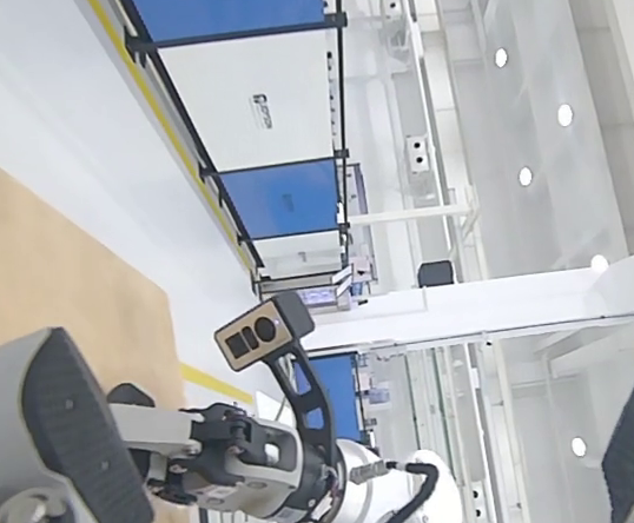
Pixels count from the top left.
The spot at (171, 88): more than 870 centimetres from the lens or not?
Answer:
no
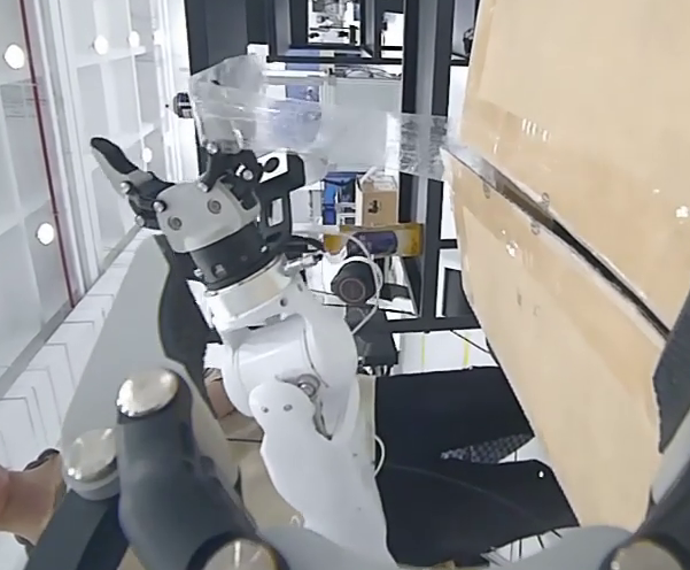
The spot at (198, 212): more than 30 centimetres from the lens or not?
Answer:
yes
